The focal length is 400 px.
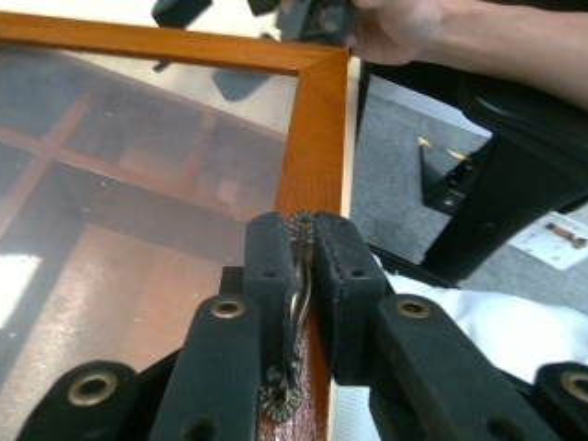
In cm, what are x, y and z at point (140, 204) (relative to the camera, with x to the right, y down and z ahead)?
(-6.7, -0.7, 16.9)

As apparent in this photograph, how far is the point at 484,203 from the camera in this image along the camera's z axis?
0.44m

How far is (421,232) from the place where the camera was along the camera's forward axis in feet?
4.36

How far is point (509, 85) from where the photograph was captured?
0.35 meters

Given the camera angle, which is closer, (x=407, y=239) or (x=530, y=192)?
(x=530, y=192)

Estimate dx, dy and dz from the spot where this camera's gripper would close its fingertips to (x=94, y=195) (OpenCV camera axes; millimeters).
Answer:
(-88, -19, 56)

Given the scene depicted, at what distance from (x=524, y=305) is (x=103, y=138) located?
33.0cm

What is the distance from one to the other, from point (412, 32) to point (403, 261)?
25.6cm

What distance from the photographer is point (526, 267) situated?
136.7 centimetres

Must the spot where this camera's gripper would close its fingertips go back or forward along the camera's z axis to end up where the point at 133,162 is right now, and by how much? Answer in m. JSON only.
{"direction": "forward", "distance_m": 0.067}

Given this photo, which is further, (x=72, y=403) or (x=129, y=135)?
(x=129, y=135)

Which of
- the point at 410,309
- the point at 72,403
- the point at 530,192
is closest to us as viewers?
the point at 72,403

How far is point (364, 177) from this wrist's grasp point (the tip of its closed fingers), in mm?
1292

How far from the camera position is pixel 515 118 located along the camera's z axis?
12.86 inches

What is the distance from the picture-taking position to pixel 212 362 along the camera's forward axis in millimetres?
58

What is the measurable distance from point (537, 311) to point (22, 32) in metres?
0.41

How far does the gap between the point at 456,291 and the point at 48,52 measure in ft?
1.17

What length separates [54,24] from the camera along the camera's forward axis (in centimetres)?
22.1

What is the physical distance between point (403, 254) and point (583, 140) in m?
0.93

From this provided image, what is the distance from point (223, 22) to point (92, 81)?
20.6 centimetres

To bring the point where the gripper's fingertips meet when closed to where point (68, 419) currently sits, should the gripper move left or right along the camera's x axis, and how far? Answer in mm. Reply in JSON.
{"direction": "left", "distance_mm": 30}

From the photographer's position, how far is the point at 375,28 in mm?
298

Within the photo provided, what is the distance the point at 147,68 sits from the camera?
0.21m

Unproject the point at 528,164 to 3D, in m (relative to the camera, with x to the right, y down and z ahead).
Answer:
(0.215, -0.052, 0.386)

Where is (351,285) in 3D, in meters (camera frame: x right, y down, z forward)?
(0.011, 0.012, 0.078)

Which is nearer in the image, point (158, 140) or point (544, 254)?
point (158, 140)

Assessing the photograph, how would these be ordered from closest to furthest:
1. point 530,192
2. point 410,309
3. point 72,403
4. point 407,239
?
point 72,403
point 410,309
point 530,192
point 407,239
